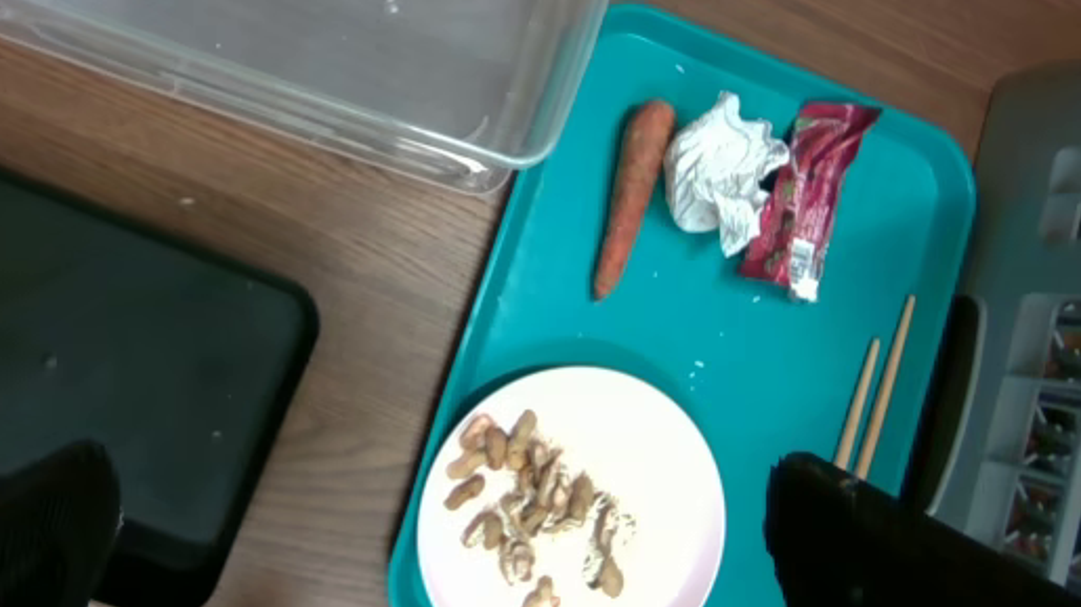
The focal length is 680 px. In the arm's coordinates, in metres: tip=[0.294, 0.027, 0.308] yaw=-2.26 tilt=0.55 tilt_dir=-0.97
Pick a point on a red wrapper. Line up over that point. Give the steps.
Red wrapper: pixel (786, 253)
Going straight down, the gripper lands at: (352, 328)
Gap right in the picture ≈ 0.264 m
Gap up in the picture ≈ 0.048 m
Picture right, in the arm's axes = (cos(yaw), sin(yaw)) = (cos(-2.26), sin(-2.26)) = (-0.636, -0.772)
Picture up, in the arm's axes = (-sin(yaw), cos(yaw)) = (0.772, -0.636)
Move = gap right × picture right + gap up × picture up = 0.264 × (-0.636, -0.772) + 0.048 × (0.772, -0.636) = (-0.131, -0.234) m
New position = tip + move = (0.294, 0.027) + (-0.131, -0.234) = (0.163, -0.207) m
Distance to move = √((-0.131)² + (-0.234)²) = 0.268 m
Lined up to begin with (within 0.02 m)? 0.268 ≥ 0.02, so no
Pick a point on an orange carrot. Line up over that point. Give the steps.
Orange carrot: pixel (649, 127)
Going straight down, the gripper lands at: (352, 328)
Gap right in the picture ≈ 0.173 m
Gap up in the picture ≈ 0.122 m
Picture right, in the arm's axes = (cos(yaw), sin(yaw)) = (cos(-2.26), sin(-2.26)) = (-0.636, -0.772)
Picture up, in the arm's axes = (-sin(yaw), cos(yaw)) = (0.772, -0.636)
Move = gap right × picture right + gap up × picture up = 0.173 × (-0.636, -0.772) + 0.122 × (0.772, -0.636) = (-0.016, -0.211) m
New position = tip + move = (0.294, 0.027) + (-0.016, -0.211) = (0.278, -0.184) m
Distance to move = √((-0.016)² + (-0.211)²) = 0.212 m
Lined up to begin with (within 0.02 m)? 0.212 ≥ 0.02, so no
